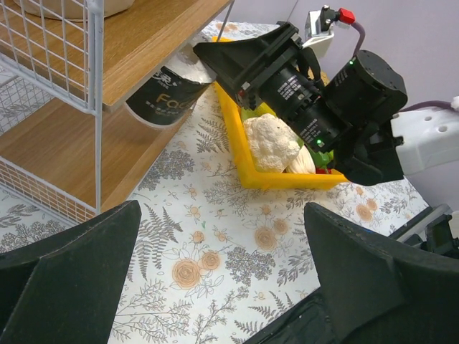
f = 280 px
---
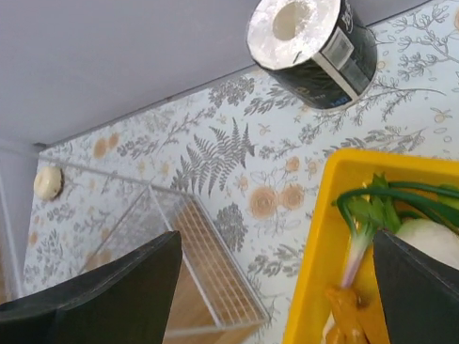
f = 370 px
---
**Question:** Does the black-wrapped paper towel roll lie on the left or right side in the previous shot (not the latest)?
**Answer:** Left

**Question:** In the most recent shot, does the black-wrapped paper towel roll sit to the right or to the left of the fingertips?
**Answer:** Right

